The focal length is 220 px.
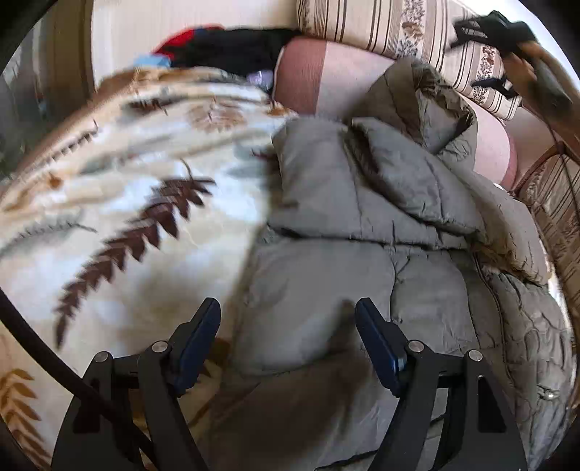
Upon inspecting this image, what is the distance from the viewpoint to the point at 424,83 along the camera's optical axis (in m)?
0.308

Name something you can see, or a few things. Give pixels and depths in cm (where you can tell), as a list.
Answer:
- leaf-print blanket (120, 188): 18.6 cm
- striped armrest (554, 202)
- grey-green quilted hooded jacket (362, 225): 16.1 cm
- pink bolster (319, 73): 38.3 cm
- striped back cushion (405, 32)

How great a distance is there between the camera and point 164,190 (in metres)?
0.199

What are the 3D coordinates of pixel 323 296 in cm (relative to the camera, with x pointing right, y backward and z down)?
(2.2, -13.7, 3.4)

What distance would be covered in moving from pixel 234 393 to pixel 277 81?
578 mm

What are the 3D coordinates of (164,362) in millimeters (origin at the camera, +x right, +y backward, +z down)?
(-45, -64, 44)

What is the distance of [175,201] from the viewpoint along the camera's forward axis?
19.6 centimetres

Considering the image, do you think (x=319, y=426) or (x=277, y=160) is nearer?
(x=319, y=426)

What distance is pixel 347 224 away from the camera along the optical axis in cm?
15.9

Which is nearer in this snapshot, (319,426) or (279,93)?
(319,426)

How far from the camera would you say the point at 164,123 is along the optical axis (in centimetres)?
30.6

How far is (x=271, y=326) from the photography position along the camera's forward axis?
12.1 centimetres

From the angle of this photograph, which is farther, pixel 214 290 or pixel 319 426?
pixel 214 290

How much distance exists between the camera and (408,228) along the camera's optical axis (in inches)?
6.51

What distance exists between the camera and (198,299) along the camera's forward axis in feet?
0.501

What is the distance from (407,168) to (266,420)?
0.691 ft

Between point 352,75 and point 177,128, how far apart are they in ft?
1.241
